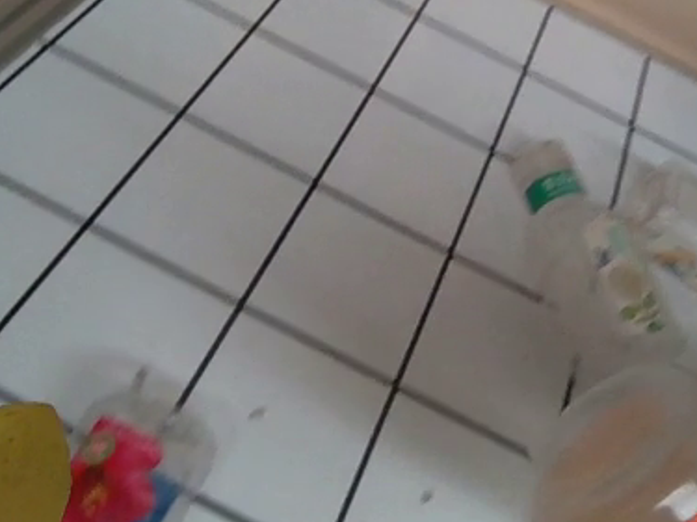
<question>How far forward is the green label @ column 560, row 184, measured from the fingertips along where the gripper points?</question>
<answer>~36.1 cm.</answer>
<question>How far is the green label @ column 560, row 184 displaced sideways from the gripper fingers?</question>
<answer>Right: 10.5 cm.</answer>
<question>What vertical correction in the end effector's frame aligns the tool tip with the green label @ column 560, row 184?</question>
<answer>Down: 14.8 cm.</answer>
